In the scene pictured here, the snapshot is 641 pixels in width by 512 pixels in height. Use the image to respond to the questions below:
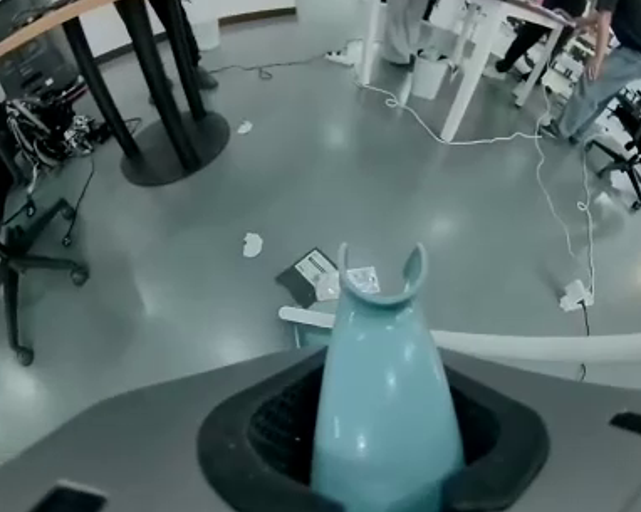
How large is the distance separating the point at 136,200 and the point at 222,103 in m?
0.788

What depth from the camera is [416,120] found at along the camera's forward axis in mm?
1296

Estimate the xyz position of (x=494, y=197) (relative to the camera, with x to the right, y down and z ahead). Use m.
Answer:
(0.831, -0.272, 1.015)

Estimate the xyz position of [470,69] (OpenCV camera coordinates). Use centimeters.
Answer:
(66.2, -85.3, 83.7)

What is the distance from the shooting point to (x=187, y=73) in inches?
41.11

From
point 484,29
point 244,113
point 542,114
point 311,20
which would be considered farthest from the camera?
point 311,20

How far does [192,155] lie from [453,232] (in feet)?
3.871

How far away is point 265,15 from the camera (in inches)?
95.66

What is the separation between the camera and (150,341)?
0.759 metres

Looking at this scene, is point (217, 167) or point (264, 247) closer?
point (264, 247)

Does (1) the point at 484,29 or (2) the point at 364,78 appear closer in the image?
(1) the point at 484,29

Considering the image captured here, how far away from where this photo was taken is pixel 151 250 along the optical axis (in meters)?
0.907

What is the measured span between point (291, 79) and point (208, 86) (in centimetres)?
56.1

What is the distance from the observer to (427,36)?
2.348 meters

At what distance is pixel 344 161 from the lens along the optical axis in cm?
110.7

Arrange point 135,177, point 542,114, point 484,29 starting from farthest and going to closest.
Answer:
1. point 542,114
2. point 135,177
3. point 484,29

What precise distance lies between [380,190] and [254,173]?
0.553 metres

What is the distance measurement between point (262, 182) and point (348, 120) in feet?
2.062

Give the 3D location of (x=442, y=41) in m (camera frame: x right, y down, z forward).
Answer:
(1.456, -2.742, 2.292)

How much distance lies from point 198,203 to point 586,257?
1821mm

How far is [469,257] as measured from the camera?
86.9 centimetres

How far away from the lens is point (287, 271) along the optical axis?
86.3 centimetres

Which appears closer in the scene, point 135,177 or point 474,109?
point 135,177
